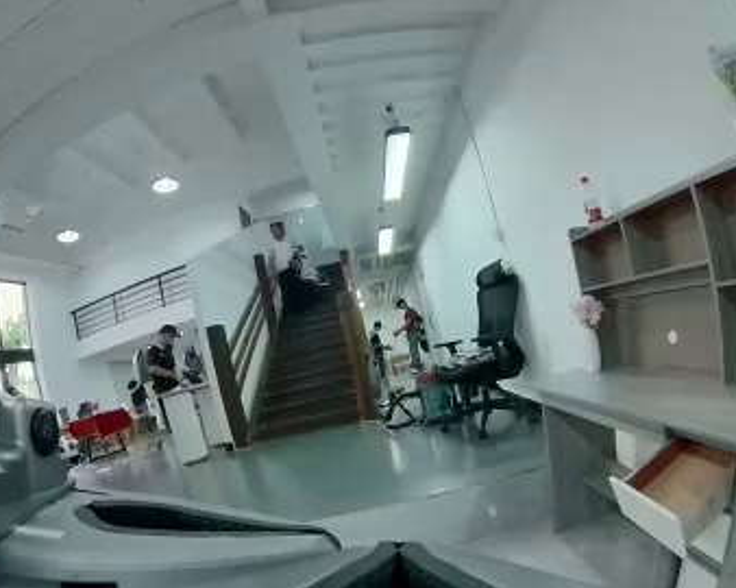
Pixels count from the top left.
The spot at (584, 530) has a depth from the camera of 100.8 cm.
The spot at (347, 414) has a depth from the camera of 313.8 cm.
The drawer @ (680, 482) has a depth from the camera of 44.5 cm.
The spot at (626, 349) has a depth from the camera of 112.7 cm.
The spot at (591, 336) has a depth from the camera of 113.6 cm.
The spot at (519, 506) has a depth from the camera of 120.9 cm.
